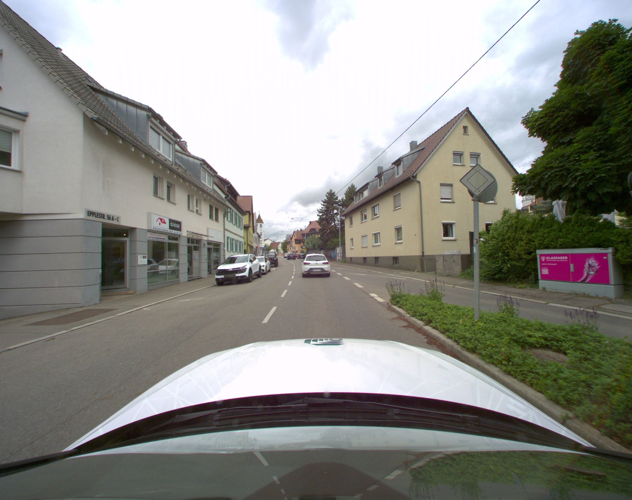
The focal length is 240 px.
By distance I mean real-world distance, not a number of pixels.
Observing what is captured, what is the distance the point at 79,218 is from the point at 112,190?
5.61 ft

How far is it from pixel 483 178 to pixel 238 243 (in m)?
27.2

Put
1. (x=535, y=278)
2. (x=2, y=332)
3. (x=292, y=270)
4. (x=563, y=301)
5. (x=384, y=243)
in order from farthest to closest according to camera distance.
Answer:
(x=384, y=243), (x=292, y=270), (x=535, y=278), (x=563, y=301), (x=2, y=332)

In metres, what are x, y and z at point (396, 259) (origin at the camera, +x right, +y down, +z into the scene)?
(6.68, 0.91, 20.72)

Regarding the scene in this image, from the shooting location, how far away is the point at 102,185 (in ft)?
28.4

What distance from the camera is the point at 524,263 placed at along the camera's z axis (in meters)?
9.75

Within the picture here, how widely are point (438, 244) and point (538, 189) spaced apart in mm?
8202

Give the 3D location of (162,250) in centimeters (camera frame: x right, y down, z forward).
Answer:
(-965, 9, 1446)

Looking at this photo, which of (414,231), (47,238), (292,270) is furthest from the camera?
(292,270)

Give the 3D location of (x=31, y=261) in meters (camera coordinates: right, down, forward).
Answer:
(-9.55, 0.43, 7.83)

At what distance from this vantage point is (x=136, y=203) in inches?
410

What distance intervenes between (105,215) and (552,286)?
16.6 m

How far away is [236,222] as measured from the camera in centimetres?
2702

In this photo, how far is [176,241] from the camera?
44.7ft

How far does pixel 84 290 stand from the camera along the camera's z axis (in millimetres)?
7833

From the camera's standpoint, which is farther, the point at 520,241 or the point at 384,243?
the point at 384,243

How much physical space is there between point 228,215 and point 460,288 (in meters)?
21.2

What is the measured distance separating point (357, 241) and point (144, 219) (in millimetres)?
22390

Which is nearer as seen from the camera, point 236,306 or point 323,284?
point 236,306

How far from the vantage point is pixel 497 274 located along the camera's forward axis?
11022 mm

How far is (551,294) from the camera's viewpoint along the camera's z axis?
821 centimetres

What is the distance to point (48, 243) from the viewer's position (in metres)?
7.84
